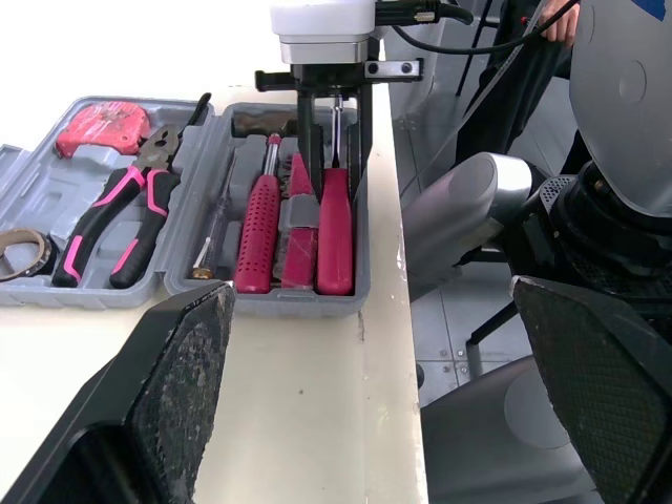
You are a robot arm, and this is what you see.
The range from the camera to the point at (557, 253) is 12 inches.
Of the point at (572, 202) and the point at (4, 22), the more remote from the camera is the point at (4, 22).
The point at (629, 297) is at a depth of 11 inches.
